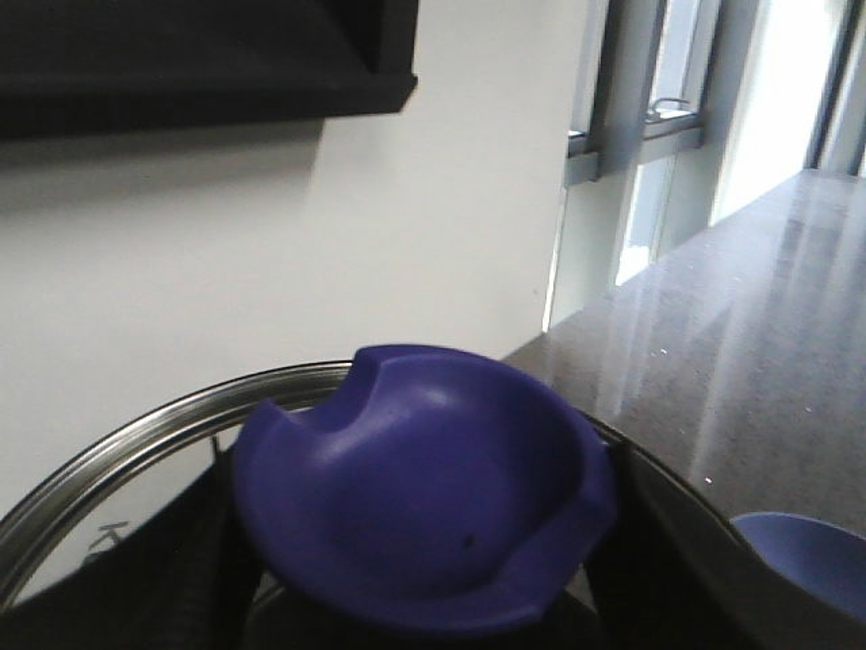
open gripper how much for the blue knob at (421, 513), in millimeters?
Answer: Roughly 60 millimeters.
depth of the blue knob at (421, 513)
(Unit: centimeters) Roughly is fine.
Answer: The camera is 11 centimeters from the blue knob at (421, 513).
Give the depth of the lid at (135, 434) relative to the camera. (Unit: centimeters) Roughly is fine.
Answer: Maybe 18 centimeters.
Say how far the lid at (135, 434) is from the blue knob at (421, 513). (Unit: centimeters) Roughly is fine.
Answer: The distance is about 10 centimeters.
